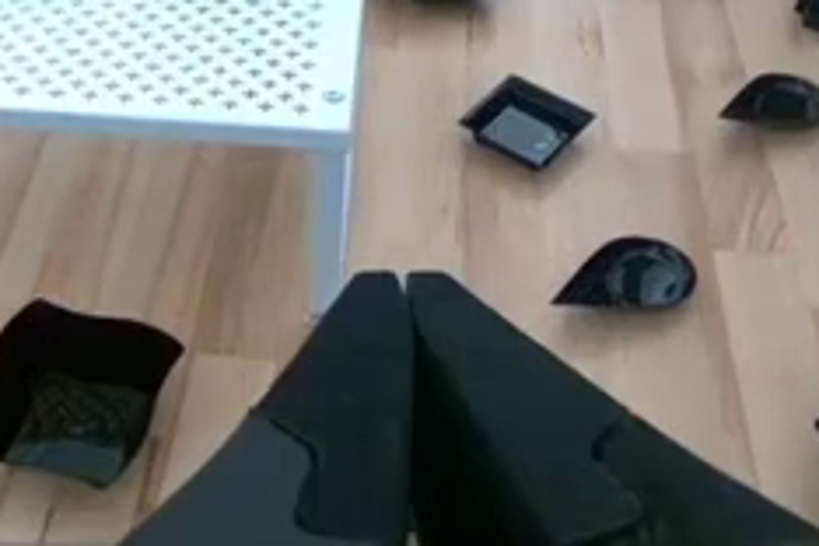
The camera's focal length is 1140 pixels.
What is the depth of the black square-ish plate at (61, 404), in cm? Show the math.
True span ≈ 7.6 cm
Opposite edges: (31, 465), (95, 317)
Span in the image = √((95 - 31)² + (465 - 317)²) = 161 px
Distance from the camera = focal length · true span / span in the image = 1140 · 7.6 / 161 = 53.8 cm
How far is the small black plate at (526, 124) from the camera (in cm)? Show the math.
True span ≈ 5.6 cm
Opposite edges: (483, 101), (564, 142)
Span in the image = √((564 - 483)² + (142 - 101)²) = 91 px
Distance from the camera = focal length · true span / span in the image = 1140 · 5.6 / 91 = 70.2 cm
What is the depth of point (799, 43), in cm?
78.1
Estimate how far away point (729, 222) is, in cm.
65.4
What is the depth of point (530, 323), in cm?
59.9
